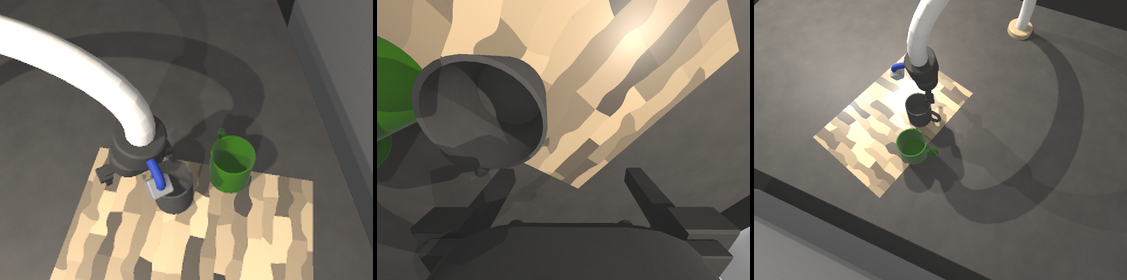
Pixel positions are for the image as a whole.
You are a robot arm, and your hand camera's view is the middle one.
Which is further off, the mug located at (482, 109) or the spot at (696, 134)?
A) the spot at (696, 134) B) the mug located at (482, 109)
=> A
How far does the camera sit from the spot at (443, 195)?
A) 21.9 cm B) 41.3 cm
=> A
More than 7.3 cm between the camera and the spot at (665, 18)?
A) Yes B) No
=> A
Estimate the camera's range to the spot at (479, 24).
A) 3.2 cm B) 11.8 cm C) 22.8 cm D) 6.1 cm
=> B
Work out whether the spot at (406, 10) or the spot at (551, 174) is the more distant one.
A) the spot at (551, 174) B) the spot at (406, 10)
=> A
